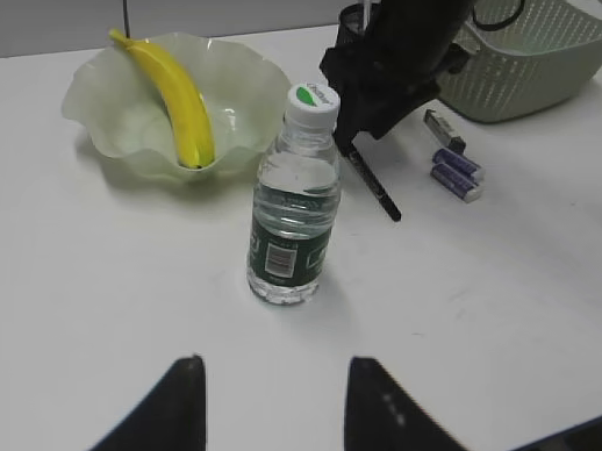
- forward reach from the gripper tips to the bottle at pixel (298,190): 0.248 meters
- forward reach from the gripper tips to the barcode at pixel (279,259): 0.270 meters
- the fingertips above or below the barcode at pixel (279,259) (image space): below
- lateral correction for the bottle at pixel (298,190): right
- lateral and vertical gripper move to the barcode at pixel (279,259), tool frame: 0.007 meters to the right and 0.077 meters down
